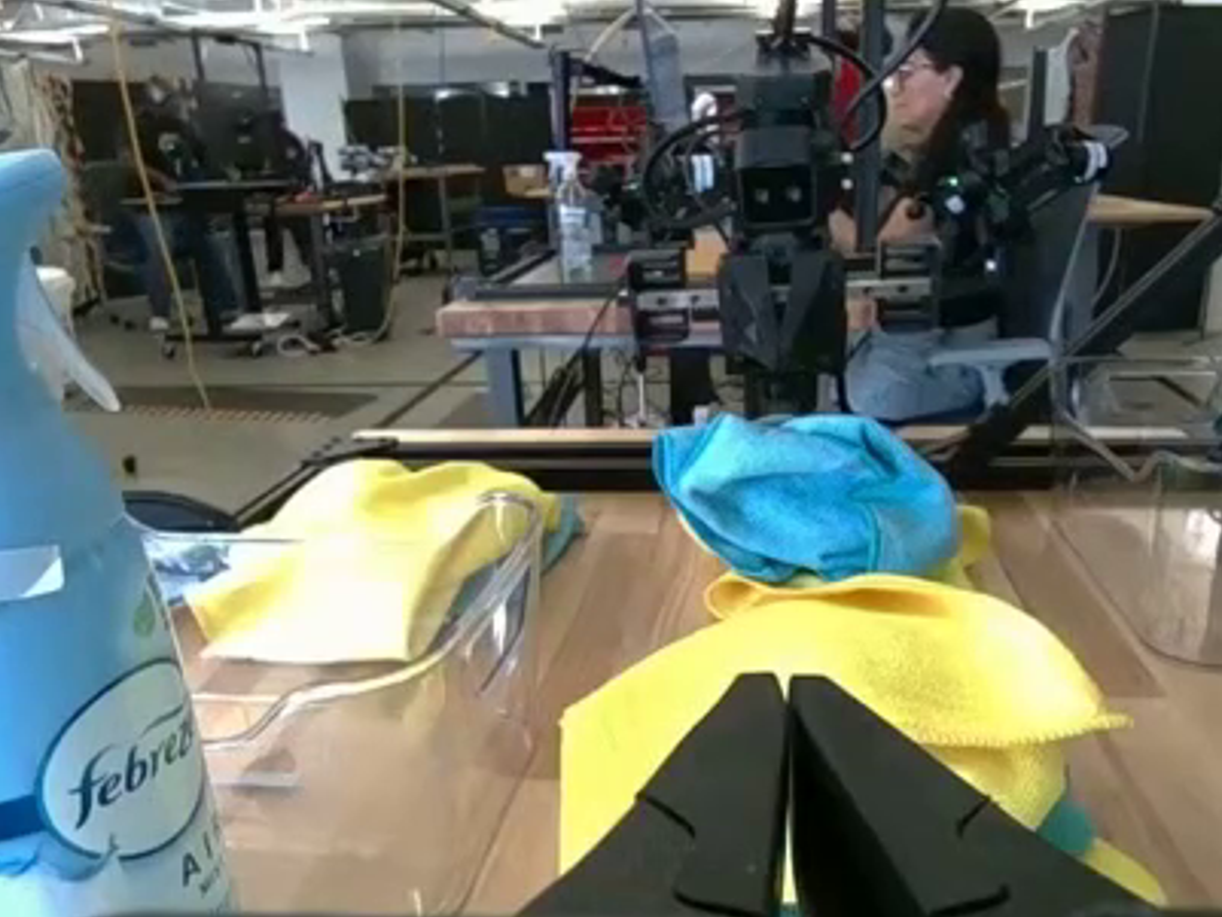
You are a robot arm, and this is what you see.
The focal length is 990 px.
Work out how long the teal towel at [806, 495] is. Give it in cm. 16.1 cm.
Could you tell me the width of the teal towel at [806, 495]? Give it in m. 0.087 m.
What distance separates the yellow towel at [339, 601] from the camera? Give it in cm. 51.2 cm.
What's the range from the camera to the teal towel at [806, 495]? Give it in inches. 22.1 in.
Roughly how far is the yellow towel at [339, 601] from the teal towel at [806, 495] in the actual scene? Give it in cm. 25.9 cm.
